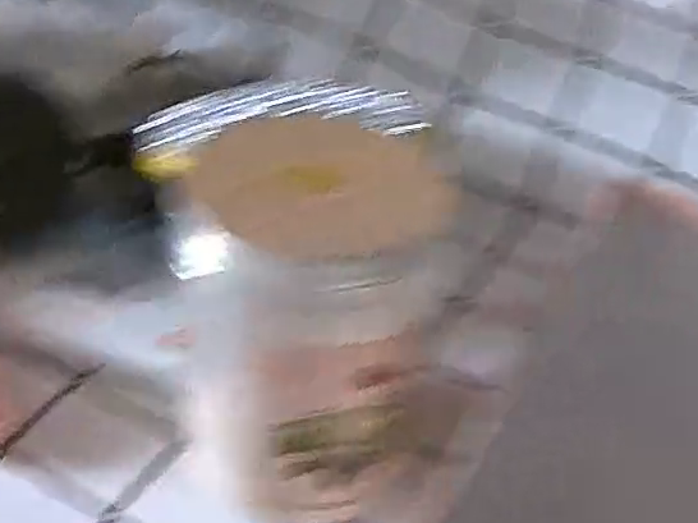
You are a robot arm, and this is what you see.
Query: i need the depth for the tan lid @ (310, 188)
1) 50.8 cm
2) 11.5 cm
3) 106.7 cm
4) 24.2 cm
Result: 4)
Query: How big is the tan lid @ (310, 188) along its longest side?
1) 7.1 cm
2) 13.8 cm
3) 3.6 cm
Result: 1)
